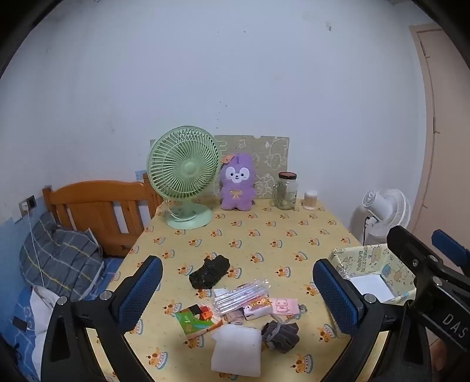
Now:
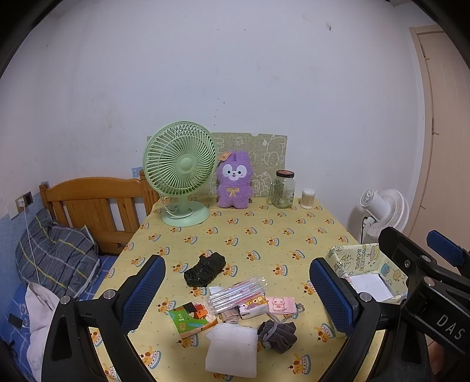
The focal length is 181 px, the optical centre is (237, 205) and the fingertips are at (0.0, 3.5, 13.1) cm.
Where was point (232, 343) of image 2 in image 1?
[237, 344]
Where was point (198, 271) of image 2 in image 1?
[203, 274]
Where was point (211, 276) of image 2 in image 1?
[216, 279]
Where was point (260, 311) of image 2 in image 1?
[264, 312]
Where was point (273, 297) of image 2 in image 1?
[276, 299]
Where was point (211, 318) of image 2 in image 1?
[216, 319]
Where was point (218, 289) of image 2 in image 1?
[223, 292]
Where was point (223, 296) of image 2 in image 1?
[228, 298]
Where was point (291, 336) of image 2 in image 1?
[294, 337]
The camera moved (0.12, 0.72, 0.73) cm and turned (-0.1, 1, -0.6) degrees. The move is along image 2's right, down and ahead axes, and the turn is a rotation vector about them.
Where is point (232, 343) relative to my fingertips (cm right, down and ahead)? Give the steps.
Same point in image 1: (237, 344)
Lens distortion: too large to triangulate
Depth ≈ 20.8 cm
Right of the camera ≈ -0.6 cm
Down from the camera ≈ 20.2 cm
Offset = (right, down, depth) - fingertips = (-0.6, 20.2, 20.8) - (0.0, 3.5, 13.1) = (-0.6, 16.7, 7.7) cm
Between the fingers? no
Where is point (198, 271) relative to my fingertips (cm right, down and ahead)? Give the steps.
Same point in image 1: (203, 274)
Lens distortion: small
Corrected for the turn = (203, 274) rotated by (0.1, -1, 0.6) degrees = (199, 274)
Parallax in y = 274 - 271 = 3 px, too small to triangulate
Depth ≈ 34.7 cm
Right of the camera ≈ -7.9 cm
Down from the camera ≈ 13.6 cm
Offset = (right, down, depth) - fingertips = (-7.9, 13.6, 34.7) - (0.0, 3.5, 13.1) = (-7.9, 10.1, 21.6) cm
Between the fingers? no
